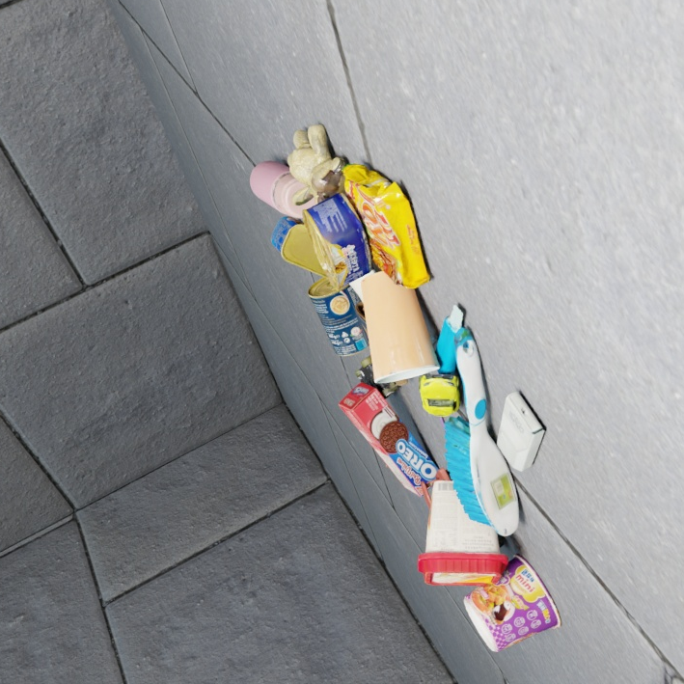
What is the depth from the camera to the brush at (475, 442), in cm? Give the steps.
Edges: (456, 338), (509, 536)
True span across the line of sight ≈ 24.0 cm
Span in the image = √((509 − 456)² + (536 − 338)²) = 205 px
Focal length ≈ 890 px
Depth = focal length × true span ÷ span in the image = 890 × 24.0 ÷ 205 = 104.2 cm
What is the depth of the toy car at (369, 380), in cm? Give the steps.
Edges: (360, 363), (399, 390)
True span across the line of sight ≈ 7.8 cm
Span in the image = √((399 − 360)² + (390 − 363)²) = 47 px
Depth = focal length × true span ÷ span in the image = 890 × 7.8 ÷ 47 = 147.7 cm
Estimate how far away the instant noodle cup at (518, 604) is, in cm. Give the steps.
Edges: (474, 627), (545, 586)
True span across the line of sight ≈ 11.3 cm
Span in the image = √((545 − 474)² + (627 − 586)²) = 82 px
Depth = focal length × true span ÷ span in the image = 890 × 11.3 ÷ 82 = 122.6 cm
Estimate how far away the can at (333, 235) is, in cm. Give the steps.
Edges: (321, 200), (357, 279)
True span across the line of sight ≈ 9.9 cm
Span in the image = √((357 − 321)² + (279 − 200)²) = 87 px
Depth = focal length × true span ÷ span in the image = 890 × 9.9 ÷ 87 = 101.3 cm
